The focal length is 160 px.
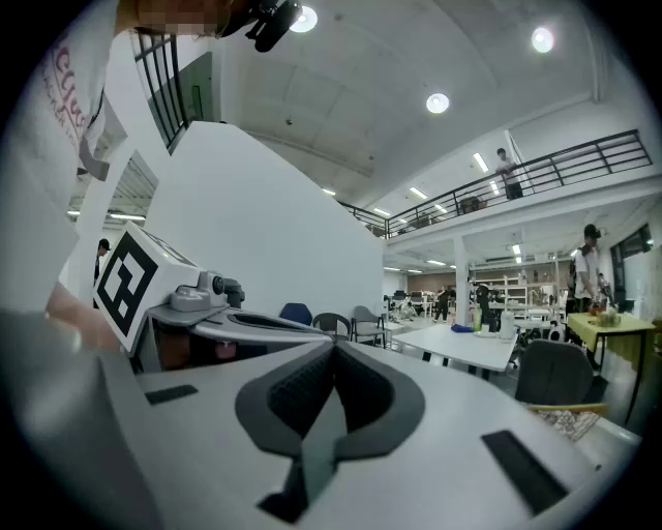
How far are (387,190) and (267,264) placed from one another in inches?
220.65

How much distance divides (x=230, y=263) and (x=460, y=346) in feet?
7.979

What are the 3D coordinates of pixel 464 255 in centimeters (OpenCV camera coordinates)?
(302.2, -25.2, 300.1)

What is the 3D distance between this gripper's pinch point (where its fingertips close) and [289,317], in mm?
2031

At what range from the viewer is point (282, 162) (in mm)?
2285

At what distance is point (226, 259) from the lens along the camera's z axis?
5.891ft

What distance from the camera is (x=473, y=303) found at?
288.1 cm

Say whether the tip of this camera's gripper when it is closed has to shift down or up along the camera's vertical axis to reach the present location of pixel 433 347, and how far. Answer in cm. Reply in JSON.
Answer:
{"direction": "down", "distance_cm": 41.5}

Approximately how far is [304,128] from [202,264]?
547.5cm

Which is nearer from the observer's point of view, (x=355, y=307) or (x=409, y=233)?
(x=355, y=307)

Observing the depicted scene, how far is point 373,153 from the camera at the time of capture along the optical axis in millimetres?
5070

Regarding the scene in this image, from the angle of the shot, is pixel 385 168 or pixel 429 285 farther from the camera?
pixel 429 285

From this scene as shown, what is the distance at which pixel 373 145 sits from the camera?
15.385 ft

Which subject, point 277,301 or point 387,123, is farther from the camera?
point 387,123

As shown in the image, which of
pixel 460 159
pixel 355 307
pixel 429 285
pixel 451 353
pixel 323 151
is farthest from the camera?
pixel 429 285

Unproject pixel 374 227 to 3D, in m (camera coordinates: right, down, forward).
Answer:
(1.504, -1.445, 5.617)

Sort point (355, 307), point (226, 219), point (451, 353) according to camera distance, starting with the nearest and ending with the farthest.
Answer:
point (451, 353) < point (226, 219) < point (355, 307)

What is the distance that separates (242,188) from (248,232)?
0.689 metres

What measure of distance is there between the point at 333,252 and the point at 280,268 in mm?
891

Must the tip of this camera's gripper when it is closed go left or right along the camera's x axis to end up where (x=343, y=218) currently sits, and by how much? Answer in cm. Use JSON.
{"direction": "right", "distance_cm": 17.5}

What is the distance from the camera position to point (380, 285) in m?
2.996

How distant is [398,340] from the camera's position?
3.025 ft

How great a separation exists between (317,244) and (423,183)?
553.7 centimetres

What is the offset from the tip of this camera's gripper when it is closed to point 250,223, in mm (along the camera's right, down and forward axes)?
(-1158, -651, 1874)

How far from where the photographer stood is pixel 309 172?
636.5cm

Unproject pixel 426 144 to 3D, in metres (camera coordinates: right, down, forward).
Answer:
(2.827, -3.737, 3.659)

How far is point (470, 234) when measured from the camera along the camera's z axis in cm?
282.6
